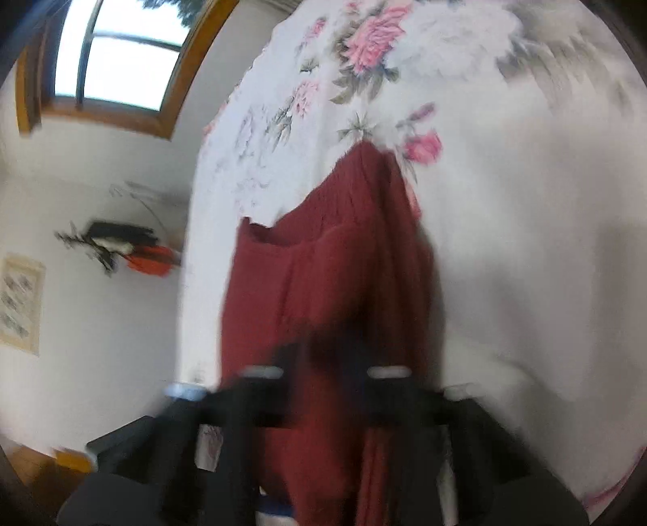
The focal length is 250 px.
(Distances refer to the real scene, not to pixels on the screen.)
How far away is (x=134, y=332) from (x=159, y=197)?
151.7 centimetres

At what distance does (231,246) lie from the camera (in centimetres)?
52.1

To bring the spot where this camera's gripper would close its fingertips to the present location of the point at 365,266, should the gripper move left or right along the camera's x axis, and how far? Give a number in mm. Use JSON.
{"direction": "right", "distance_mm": 22}

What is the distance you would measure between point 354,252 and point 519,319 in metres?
0.096

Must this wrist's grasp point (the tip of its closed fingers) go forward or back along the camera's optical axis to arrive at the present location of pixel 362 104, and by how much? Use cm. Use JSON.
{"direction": "forward", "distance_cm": 8.5}

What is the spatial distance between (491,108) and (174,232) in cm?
284.2

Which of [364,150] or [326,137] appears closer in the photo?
[364,150]

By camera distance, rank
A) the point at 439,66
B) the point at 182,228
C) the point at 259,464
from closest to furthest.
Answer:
1. the point at 259,464
2. the point at 439,66
3. the point at 182,228

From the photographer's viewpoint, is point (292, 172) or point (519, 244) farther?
point (292, 172)

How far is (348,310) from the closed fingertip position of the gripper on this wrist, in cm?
1.8

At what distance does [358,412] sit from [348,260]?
8.5cm

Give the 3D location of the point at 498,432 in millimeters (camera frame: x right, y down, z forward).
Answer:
(48, 46, 44)

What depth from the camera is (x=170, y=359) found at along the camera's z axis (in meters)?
1.986

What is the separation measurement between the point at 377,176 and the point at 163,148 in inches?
98.72

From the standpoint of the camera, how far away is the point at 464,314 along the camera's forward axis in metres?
0.113

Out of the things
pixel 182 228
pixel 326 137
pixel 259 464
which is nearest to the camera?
pixel 259 464

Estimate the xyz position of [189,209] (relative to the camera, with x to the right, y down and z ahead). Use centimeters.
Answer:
(-160.4, -67.1, 259.0)

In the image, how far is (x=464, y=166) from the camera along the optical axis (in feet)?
0.399

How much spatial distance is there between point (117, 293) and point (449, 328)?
2.637 metres

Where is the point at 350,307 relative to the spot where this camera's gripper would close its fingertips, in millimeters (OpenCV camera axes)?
(13, -14, 2)

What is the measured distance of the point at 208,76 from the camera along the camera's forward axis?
4.165ft

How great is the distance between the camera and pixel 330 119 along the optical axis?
266mm

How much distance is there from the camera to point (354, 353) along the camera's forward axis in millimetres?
92

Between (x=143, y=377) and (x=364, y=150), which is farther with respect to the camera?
(x=143, y=377)

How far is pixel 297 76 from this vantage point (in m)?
0.398

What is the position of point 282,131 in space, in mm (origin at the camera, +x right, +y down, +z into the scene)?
(-76, -249, 407)

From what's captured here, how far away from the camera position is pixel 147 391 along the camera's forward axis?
5.606 feet
